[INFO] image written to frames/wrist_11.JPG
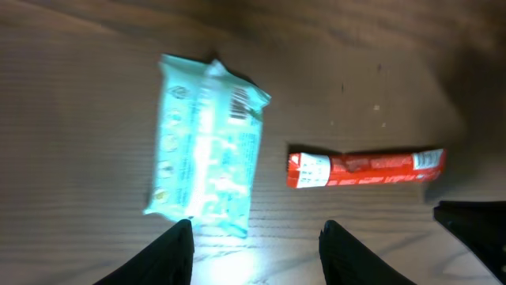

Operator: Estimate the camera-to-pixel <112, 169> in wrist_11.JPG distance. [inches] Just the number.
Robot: 7.9
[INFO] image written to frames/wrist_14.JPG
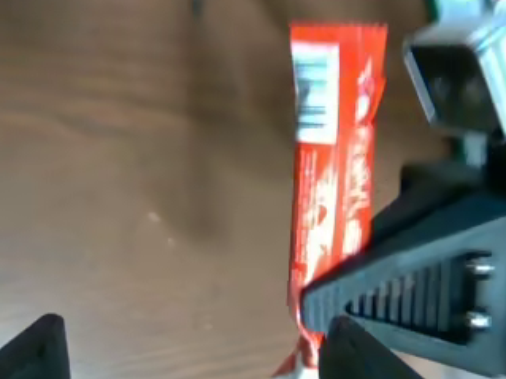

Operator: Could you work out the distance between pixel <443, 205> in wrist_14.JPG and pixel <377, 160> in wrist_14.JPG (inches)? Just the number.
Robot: 8.3
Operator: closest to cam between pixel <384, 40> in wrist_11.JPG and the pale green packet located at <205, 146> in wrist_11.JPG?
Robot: pale green packet located at <205, 146> in wrist_11.JPG
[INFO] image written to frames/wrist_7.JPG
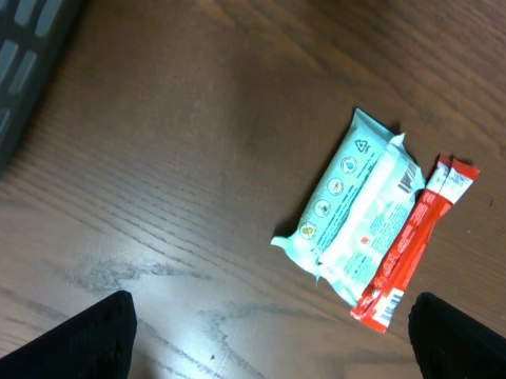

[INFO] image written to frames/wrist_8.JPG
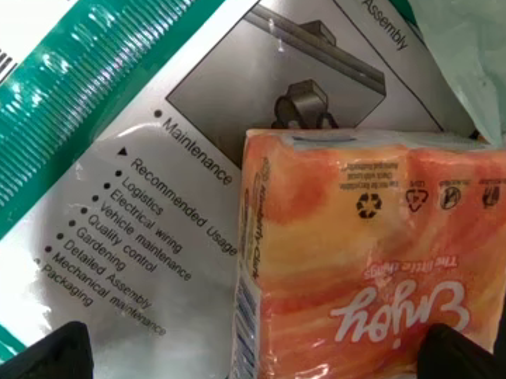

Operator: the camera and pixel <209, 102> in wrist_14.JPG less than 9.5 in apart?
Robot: No
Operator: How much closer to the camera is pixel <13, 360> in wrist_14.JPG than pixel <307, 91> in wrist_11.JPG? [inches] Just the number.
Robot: 5.7
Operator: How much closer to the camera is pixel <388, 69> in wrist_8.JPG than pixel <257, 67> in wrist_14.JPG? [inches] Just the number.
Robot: 10.3
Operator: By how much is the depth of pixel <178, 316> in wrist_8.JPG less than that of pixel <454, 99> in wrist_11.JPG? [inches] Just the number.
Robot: 5.4
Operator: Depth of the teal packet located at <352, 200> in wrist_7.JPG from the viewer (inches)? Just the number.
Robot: 9.8
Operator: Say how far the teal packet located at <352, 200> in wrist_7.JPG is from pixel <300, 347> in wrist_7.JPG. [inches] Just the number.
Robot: 5.3
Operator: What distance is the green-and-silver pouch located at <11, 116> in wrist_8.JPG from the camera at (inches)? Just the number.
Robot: 3.6
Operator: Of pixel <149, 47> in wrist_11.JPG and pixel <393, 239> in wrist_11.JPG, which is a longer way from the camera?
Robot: pixel <393, 239> in wrist_11.JPG
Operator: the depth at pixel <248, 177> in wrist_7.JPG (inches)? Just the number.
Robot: 10.5
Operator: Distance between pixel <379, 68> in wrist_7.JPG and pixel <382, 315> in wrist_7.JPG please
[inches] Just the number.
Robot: 7.8
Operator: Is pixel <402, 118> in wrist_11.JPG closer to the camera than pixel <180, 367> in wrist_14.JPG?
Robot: Yes
